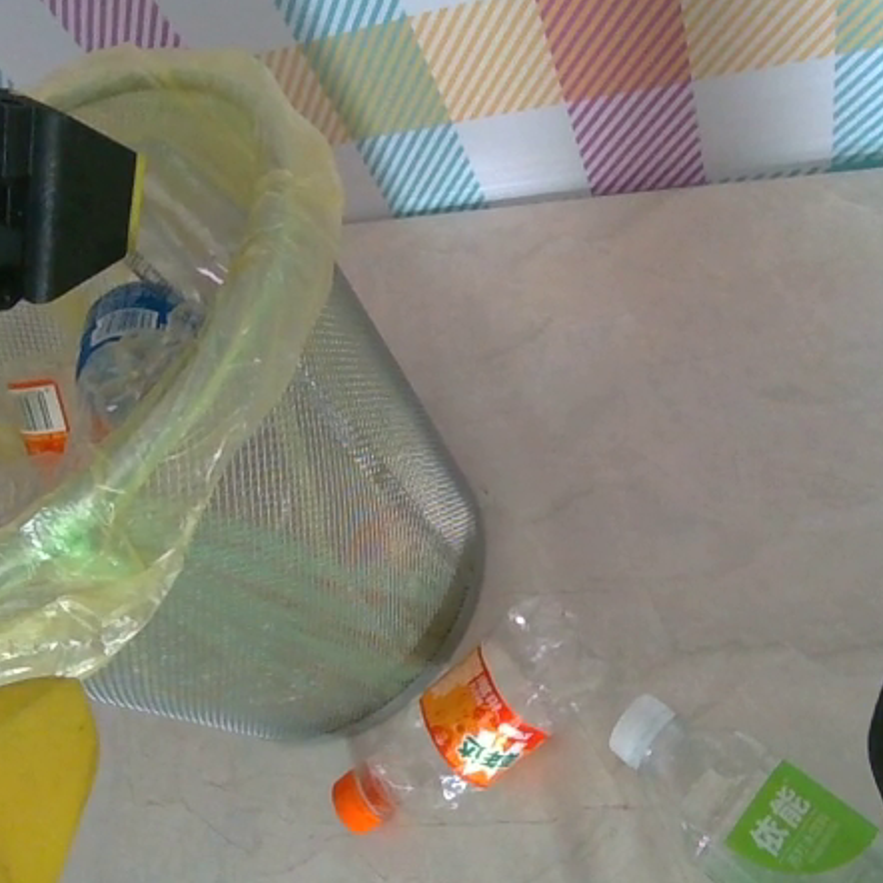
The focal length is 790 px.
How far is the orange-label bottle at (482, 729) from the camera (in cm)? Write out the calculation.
Actual size: about 5.2 cm
Opposite edges: (444, 678), (510, 766)
Size in the image = sqrt((510 - 444)^2 + (766 - 678)^2) = 110 px
Distance from the camera = focal length * actual size / size in the image = 790 * 5.2 / 110 = 37.3 cm
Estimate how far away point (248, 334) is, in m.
0.23
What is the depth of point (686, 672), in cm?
40.3
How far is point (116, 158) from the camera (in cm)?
24.7
